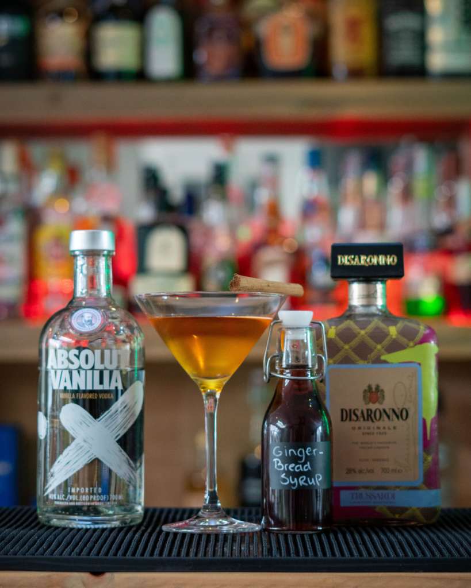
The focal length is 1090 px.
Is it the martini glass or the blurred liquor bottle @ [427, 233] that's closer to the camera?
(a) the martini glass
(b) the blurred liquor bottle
(a) the martini glass
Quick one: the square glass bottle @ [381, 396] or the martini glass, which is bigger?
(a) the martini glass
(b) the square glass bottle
(b) the square glass bottle
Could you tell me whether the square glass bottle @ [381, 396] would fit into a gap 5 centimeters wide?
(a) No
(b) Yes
(a) No
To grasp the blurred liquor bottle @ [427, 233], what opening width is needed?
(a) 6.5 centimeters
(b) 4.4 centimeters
(a) 6.5 centimeters
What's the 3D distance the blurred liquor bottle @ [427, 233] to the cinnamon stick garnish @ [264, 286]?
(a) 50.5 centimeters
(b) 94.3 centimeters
(b) 94.3 centimeters
